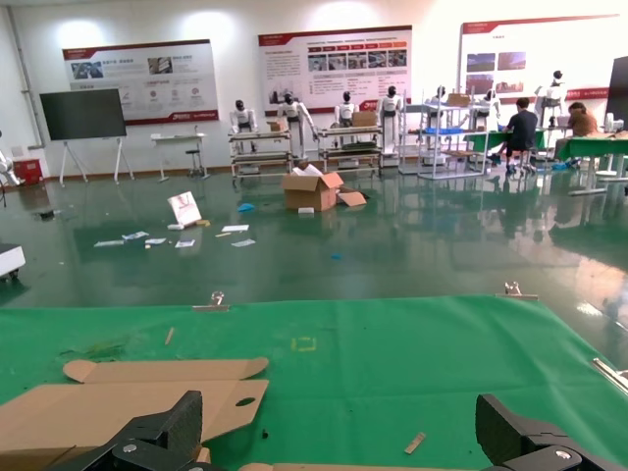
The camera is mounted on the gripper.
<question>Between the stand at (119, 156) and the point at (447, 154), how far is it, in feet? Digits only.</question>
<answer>19.7</answer>
